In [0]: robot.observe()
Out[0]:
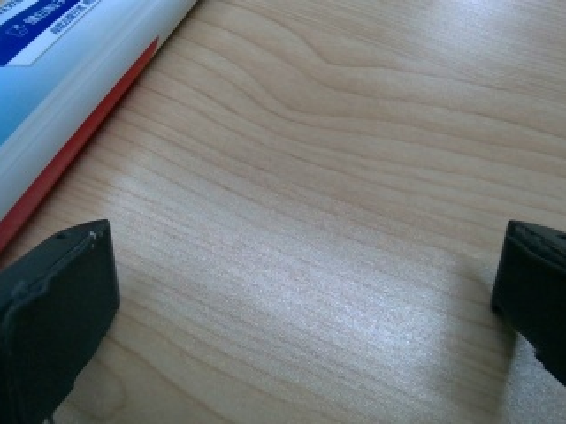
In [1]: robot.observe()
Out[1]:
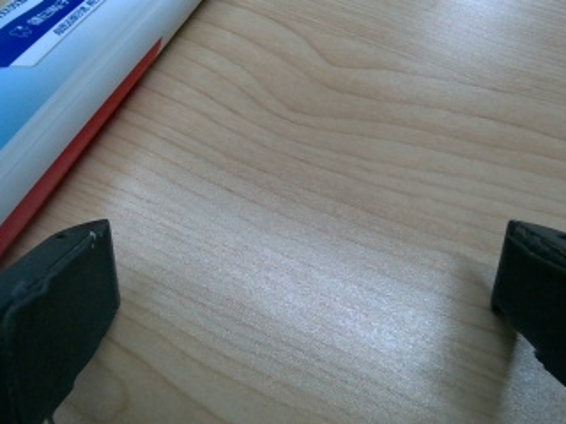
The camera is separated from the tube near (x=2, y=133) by 8.5 cm.
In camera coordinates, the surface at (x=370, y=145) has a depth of 11.9 cm.
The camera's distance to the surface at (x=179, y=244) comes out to 10.4 cm.
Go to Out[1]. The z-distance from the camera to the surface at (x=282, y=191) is 11.2 cm.
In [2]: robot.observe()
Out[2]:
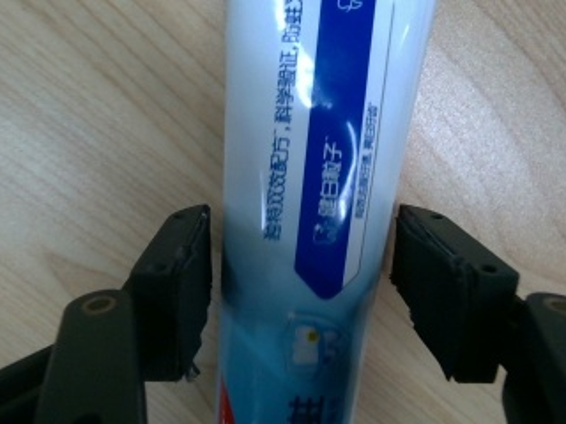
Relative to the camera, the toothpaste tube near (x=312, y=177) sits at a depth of 6.9 cm.
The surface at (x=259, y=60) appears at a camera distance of 6.7 cm.
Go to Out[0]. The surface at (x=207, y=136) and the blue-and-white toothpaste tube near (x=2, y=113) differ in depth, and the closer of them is the blue-and-white toothpaste tube near (x=2, y=113).
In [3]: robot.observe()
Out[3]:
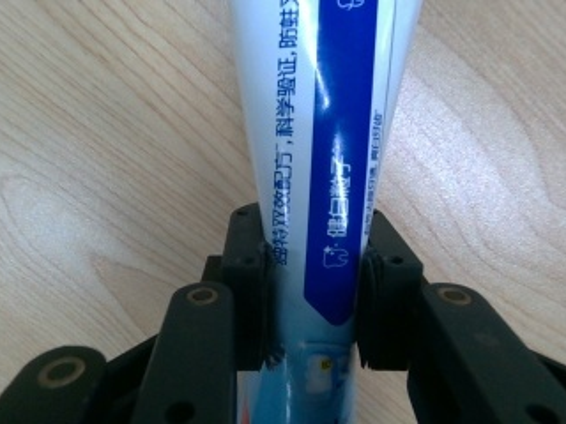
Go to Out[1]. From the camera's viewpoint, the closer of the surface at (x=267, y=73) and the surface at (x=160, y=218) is the surface at (x=160, y=218).
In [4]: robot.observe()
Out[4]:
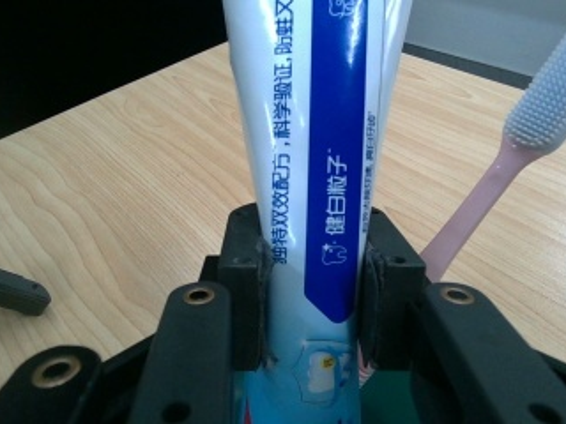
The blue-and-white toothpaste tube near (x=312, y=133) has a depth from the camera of 7.3 cm.
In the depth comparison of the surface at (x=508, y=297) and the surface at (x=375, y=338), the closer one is the surface at (x=375, y=338).
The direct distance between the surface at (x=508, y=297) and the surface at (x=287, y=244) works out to 18.6 cm.
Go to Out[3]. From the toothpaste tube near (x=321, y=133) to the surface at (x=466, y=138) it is 7.8 cm.
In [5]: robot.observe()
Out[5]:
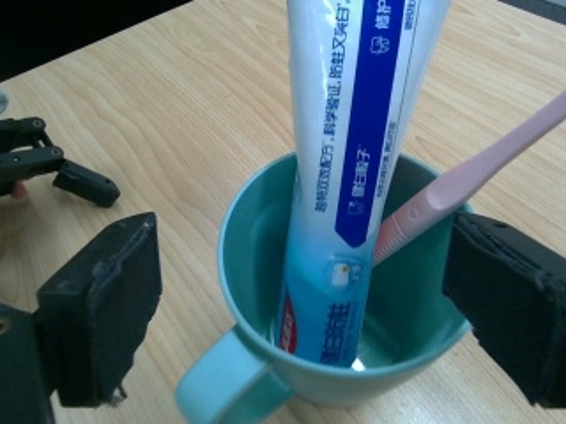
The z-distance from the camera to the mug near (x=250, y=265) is 16.0 cm.
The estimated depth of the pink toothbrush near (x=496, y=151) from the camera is 11.6 cm.
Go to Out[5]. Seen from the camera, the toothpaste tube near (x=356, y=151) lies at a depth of 11.5 cm.
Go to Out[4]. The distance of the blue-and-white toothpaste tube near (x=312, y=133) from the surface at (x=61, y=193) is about 29.4 cm.
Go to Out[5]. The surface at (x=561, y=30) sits 35.2 cm from the camera.
